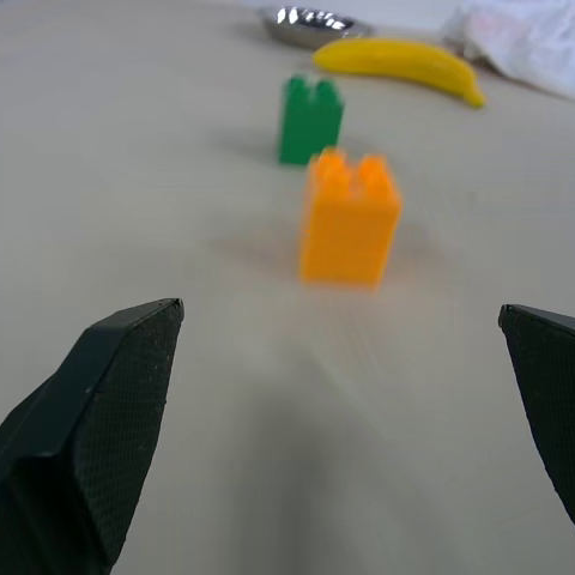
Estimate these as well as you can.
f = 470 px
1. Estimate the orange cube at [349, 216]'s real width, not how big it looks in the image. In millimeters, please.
36 mm.
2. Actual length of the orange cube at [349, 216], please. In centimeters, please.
5.2 cm.
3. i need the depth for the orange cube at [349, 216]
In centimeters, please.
18.0 cm.
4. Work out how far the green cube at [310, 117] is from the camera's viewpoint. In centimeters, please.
26.9 cm.
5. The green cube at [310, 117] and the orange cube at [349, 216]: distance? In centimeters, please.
11.5 cm.
